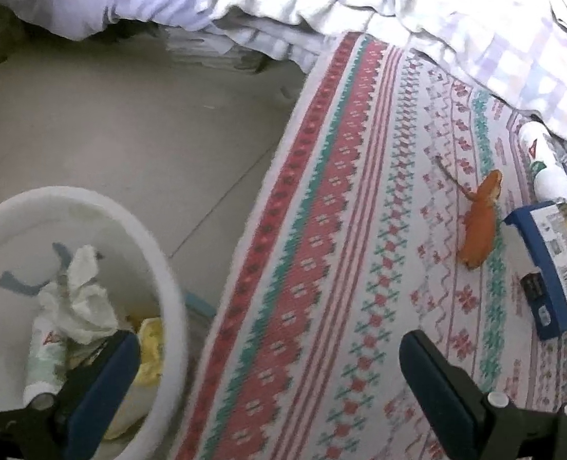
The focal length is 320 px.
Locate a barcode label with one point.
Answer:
(554, 263)

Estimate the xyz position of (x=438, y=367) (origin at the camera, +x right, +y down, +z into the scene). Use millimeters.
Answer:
(47, 41, 80)

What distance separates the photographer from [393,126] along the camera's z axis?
0.22 m

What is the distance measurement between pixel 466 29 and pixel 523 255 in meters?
0.21

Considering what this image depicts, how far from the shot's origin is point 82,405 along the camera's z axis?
5.9 centimetres

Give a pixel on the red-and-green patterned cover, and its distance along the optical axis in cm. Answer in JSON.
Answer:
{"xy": [334, 283], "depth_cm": 15.0}

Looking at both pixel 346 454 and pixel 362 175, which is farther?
pixel 362 175

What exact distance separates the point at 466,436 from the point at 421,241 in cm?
12.6

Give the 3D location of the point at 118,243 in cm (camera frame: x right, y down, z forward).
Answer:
(-10.1, 0.7, 17.6)

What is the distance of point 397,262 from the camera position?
16.1 cm

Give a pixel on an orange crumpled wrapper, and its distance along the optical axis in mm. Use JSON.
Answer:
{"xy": [483, 222], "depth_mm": 166}

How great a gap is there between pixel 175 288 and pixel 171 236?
1.197ft

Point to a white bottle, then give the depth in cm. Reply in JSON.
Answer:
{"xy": [43, 360], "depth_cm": 17.7}

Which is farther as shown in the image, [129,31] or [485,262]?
[129,31]

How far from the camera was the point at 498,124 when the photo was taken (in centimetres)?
25.5

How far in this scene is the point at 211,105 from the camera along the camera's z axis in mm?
663

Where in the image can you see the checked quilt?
(565, 78)

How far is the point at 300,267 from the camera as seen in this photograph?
152 millimetres

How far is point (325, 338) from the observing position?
0.446ft

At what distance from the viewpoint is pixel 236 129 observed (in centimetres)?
63.0

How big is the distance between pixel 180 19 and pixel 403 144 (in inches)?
18.17
